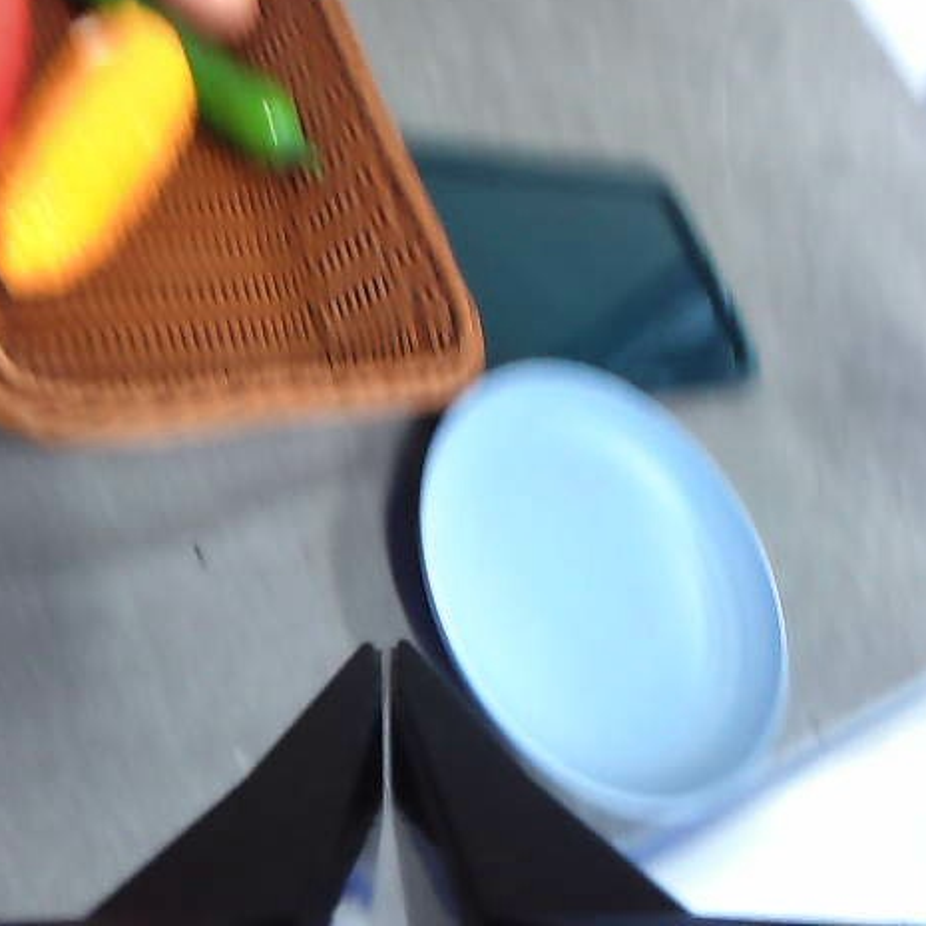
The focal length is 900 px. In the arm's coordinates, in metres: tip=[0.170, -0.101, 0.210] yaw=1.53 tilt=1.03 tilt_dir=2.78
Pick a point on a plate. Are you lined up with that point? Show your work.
Plate: pixel (602, 578)
Spot straight below the gripper: (92, 882)
Gap right in the picture ≈ 0.207 m
Gap up in the picture ≈ 0.141 m
Picture right, in the arm's axes = (cos(yaw), sin(yaw)) = (cos(1.53), sin(1.53)) = (0.041, 0.999)
Picture up, in the arm's axes = (-sin(yaw), cos(yaw)) = (-0.999, 0.041)
Move = gap right * picture right + gap up * picture up = 0.207 * (0.041, 0.999) + 0.141 * (-0.999, 0.041) = (-0.132, 0.213) m
Target = tip + move = (0.170, -0.101) + (-0.132, 0.213) = (0.038, 0.112) m
Length of the move = sqrt((-0.132)^2 + 0.213^2) = 0.251 m
Lined up (within 0.02 m)? 0.251 >= 0.02, so no
